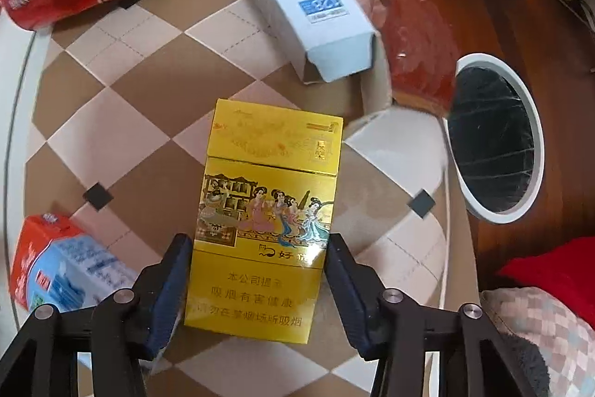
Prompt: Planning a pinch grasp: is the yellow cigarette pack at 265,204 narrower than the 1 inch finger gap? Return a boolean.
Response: False

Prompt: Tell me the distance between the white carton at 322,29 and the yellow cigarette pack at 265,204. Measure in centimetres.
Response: 7.7 centimetres.

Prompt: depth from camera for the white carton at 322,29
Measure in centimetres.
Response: 11.2 centimetres.

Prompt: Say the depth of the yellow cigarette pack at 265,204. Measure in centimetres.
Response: 11.0 centimetres.

